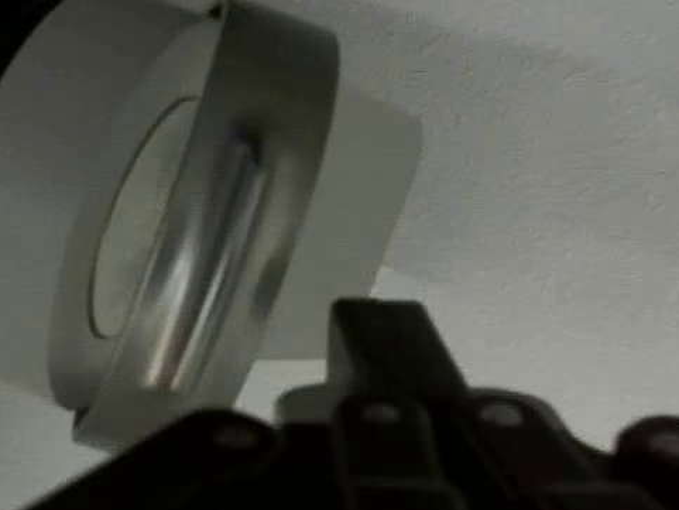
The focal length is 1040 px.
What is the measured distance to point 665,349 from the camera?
2.044 feet

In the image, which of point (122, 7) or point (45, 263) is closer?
point (45, 263)

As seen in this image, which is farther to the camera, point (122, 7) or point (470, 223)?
point (470, 223)

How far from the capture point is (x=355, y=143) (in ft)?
1.302

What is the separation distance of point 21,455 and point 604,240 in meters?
0.421

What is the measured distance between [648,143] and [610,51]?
0.208 feet

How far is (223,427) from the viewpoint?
120mm

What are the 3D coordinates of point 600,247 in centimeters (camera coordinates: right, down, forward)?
(15.4, -0.4, 64.7)

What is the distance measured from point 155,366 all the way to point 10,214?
4.5 cm

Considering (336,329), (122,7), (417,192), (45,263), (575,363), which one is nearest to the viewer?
(336,329)

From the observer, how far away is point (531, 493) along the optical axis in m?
0.111

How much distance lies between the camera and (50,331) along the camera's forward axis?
0.208 m

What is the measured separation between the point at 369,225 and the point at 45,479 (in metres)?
0.392

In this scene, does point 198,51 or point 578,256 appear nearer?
point 198,51

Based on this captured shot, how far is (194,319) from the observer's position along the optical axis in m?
0.197

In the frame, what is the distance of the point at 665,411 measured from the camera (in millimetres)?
620

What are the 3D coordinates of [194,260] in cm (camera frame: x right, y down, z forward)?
(-2.8, 0.1, 19.5)

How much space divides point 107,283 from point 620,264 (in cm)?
47.7

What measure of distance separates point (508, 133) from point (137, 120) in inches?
19.63

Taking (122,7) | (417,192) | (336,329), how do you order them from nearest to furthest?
(336,329), (122,7), (417,192)

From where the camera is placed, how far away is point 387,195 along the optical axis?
440mm

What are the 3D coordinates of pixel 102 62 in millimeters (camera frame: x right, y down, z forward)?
(-50, -41, 214)

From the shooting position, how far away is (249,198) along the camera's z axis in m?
0.196
